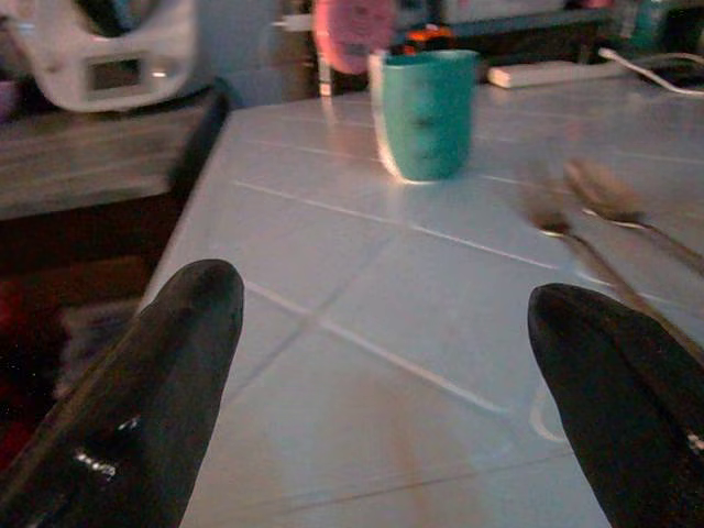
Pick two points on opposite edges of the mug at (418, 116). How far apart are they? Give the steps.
Actual size ≈ 6.9 cm
Endpoints: (382, 116), (471, 116)
Size in pixels = 471 - 382 = 89 px
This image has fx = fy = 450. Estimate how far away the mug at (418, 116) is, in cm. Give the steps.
Depth = focal length * actual size / size in pixels = 450 * 6.9 / 89 = 34.9 cm
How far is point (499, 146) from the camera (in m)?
0.431
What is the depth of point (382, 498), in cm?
14.7
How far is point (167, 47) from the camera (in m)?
0.750
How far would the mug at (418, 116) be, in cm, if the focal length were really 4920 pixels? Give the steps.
Depth = focal length * actual size / size in pixels = 4920 * 6.9 / 89 = 381.4 cm
